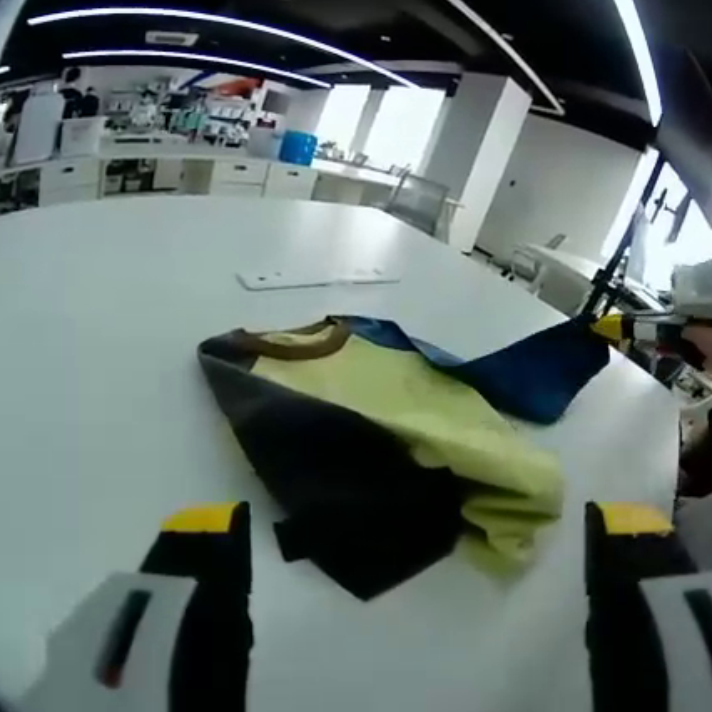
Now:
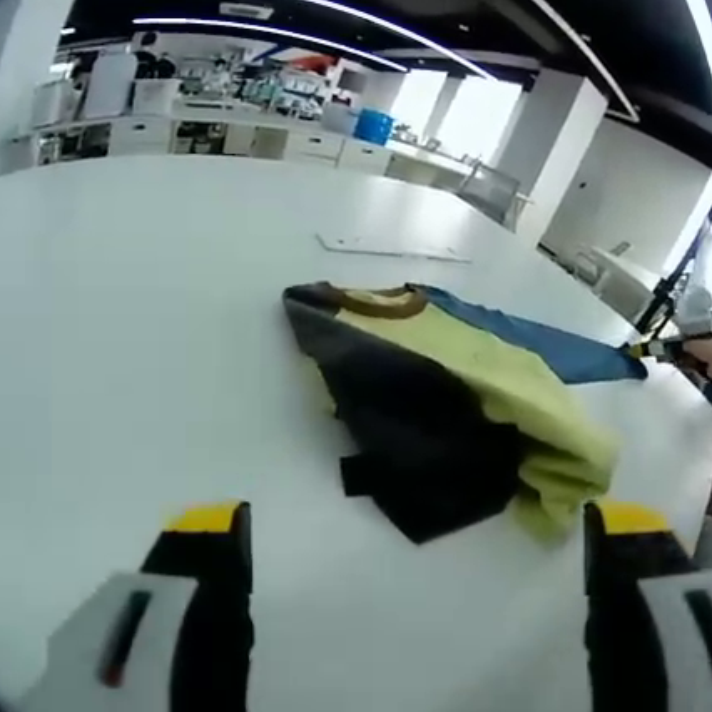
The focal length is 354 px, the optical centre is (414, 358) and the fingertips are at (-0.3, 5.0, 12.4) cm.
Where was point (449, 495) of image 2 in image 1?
[391, 546]
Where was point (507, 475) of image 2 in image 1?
[450, 515]
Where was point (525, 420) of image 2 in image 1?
[457, 462]
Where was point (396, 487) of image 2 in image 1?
[335, 544]
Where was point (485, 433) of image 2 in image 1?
[420, 477]
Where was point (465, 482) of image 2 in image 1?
[406, 529]
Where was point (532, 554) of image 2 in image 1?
[490, 592]
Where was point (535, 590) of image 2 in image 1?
[501, 629]
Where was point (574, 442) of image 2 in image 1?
[510, 476]
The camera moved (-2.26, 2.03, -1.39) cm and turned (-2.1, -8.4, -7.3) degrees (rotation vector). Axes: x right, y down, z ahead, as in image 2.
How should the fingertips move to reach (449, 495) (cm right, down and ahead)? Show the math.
Match in image 1: (391, 546)
Lens distortion: too large to triangulate
Depth ~ 22.4 cm
Right of the camera ~ 2.3 cm
Down from the camera ~ 9.2 cm
Offset = (right, down, depth) - fingertips = (2.3, 9.2, 22.4) - (-0.3, 5.0, 12.4) = (2.6, 4.2, 10.0) cm
Is that point where the fingertips would close? no
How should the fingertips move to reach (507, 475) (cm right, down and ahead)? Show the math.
Match in image 1: (450, 515)
Lens distortion: too large to triangulate
Depth ~ 24.2 cm
Right of the camera ~ 6.8 cm
Down from the camera ~ 8.5 cm
Offset = (right, down, depth) - fingertips = (6.8, 8.5, 24.2) - (-0.3, 5.0, 12.4) = (7.1, 3.5, 11.8) cm
Is that point where the fingertips would close? no
